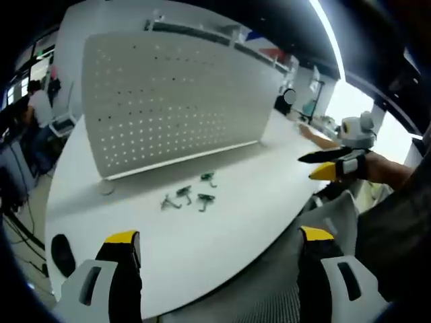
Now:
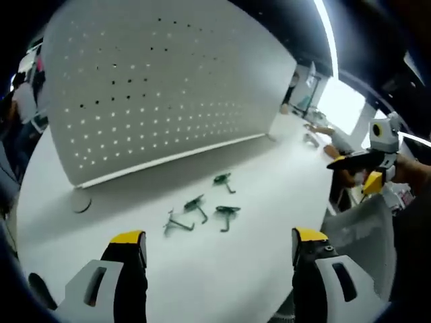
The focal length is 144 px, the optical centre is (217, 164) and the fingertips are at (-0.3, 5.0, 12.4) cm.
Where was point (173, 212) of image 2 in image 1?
[168, 195]
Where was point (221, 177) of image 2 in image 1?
[206, 175]
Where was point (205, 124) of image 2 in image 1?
[203, 135]
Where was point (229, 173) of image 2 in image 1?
[213, 172]
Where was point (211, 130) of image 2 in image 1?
[209, 138]
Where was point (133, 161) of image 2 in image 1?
[146, 163]
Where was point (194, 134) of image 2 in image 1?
[194, 142]
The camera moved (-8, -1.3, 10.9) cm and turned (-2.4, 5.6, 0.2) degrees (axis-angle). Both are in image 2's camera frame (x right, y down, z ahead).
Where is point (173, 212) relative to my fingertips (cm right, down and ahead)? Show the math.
Match in image 1: (168, 195)
Lens distortion: small
Without the rotation = (168, 195) rotated by (2.4, -5.6, -0.2) degrees = (152, 190)
Shift in y = 190 − 212 = -22 px
Pixels from centre = 190 − 164 = 26 px
Depth = (focal length × move down − pixels from centre × move ahead) / shift = (144 × (-1.3) − 26 × 10.9) / (-22) = (-187.2 − 283.4) / (-22) = -470.6 / (-22) = 21.4 cm
Right of the camera ≈ -7.1 cm
Down from the camera ≈ 7.6 cm
Offset = (right, down, depth) − fingertips = (-7.1, 7.6, 21.4) − (-0.3, 5.0, 12.4) = (-6.8, 2.6, 9.0) cm
Is that point where the fingertips would close? no
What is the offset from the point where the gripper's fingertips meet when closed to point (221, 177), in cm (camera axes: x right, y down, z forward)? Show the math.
Match in image 1: (206, 175)
Lens distortion: small
Without the rotation = (206, 175) rotated by (2.4, -5.6, -0.2) degrees = (192, 169)
Shift in x = 192 − 221 = -29 px
Pixels from centre = 192 − 217 = -25 px
Depth = (focal length × move right − pixels from centre × move ahead) / shift = (144 × (-8) − (-25) × 10.9) / (-29) = (-1152 − (-272.5)) / (-29) = -879.5 / (-29) = 30.3 cm
Right of the camera = (x − centre x) × depth / focal length = (221 − 217) × 30.3 / 144 = 0.8 cm
Down from the camera = (y − centre y) × depth / focal length = (177 − 164) × 30.3 / 144 = 2.7 cm
Offset = (right, down, depth) − fingertips = (0.8, 2.7, 30.3) − (-0.3, 5.0, 12.4) = (1.1, -2.3, 17.9) cm
Is that point where the fingertips would close? no
